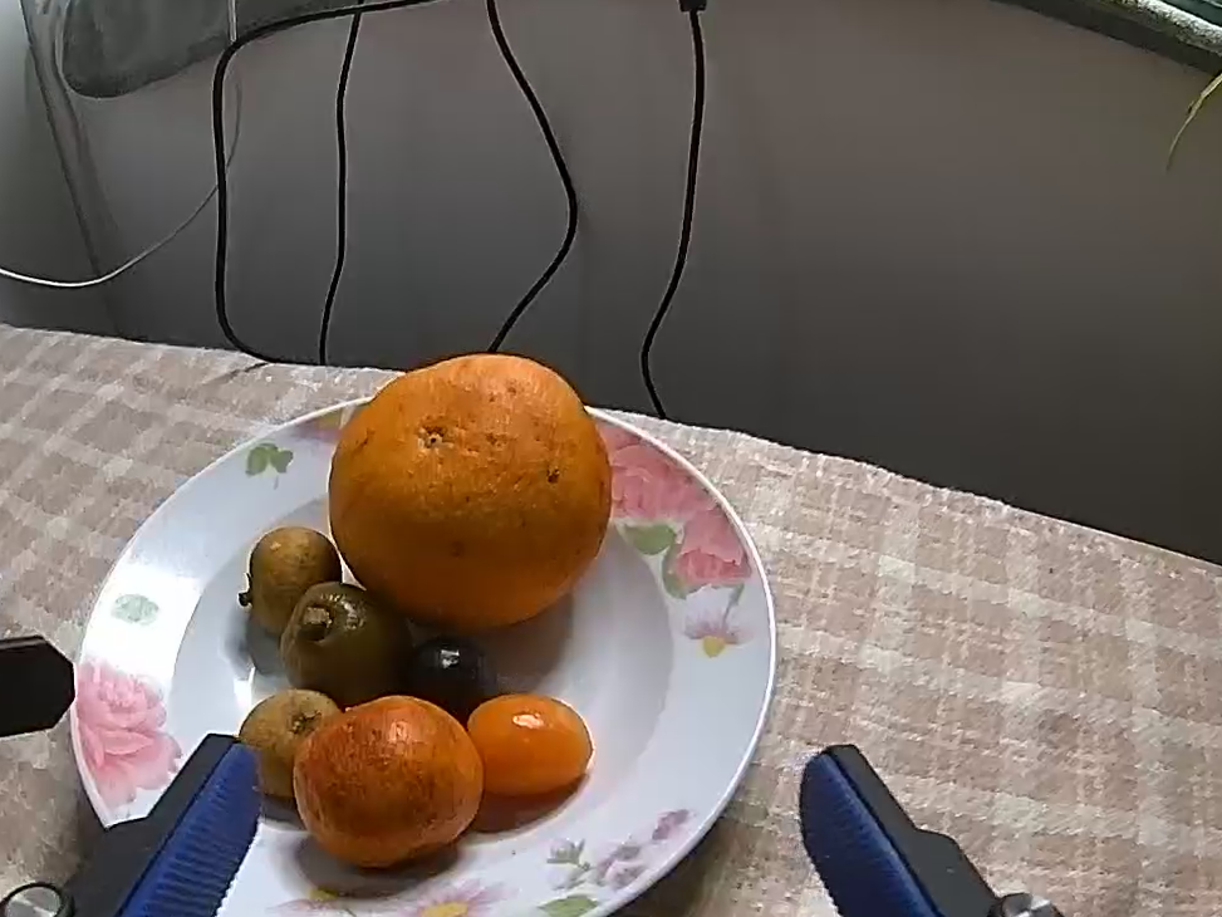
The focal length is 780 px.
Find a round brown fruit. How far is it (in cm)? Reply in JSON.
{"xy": [388, 783], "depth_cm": 14.2}
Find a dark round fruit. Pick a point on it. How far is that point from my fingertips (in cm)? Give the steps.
Where the fingertips would meet: pixel (530, 756), depth ≈ 12.9 cm
Dark round fruit: pixel (451, 676), depth ≈ 17.9 cm
Forward = object depth − fingertip depth = 17.9 − 12.9 = 5.0 cm
Right of the fingertips ≈ -1.8 cm
Down from the fingertips ≈ -0.5 cm
Straight-line distance = √(forward² + right² + down²) = √(5.0² + (-1.8)² + (-0.5)²) = 5.3 cm
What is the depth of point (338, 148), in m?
0.398
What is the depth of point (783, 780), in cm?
17.9
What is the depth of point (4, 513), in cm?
27.0
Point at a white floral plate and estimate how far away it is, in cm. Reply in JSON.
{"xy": [659, 647], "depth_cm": 19.0}
